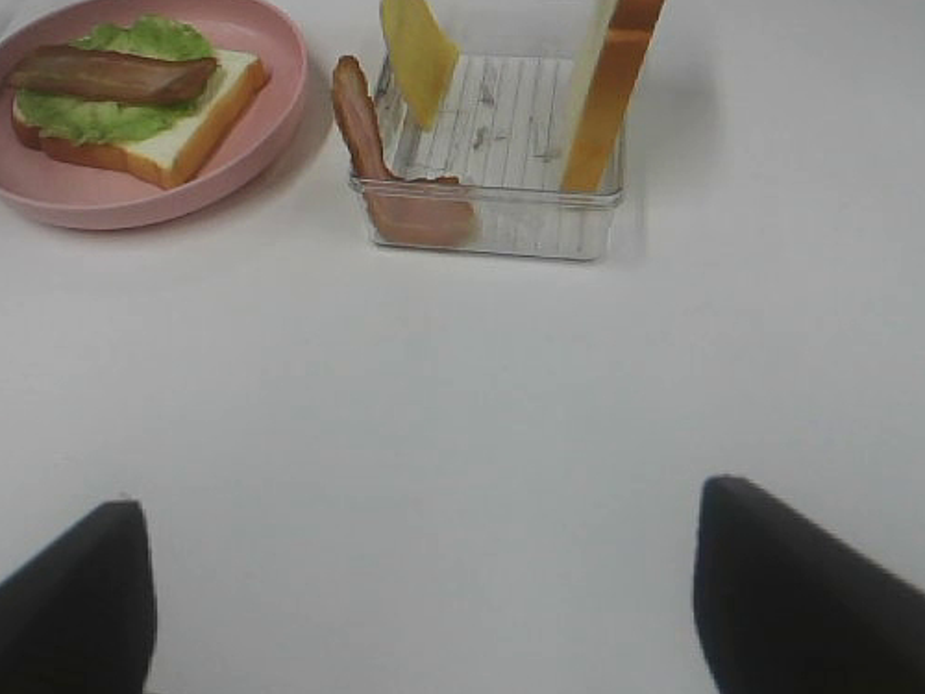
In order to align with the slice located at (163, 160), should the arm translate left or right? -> Left
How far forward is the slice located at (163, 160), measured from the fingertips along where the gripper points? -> About 400 mm
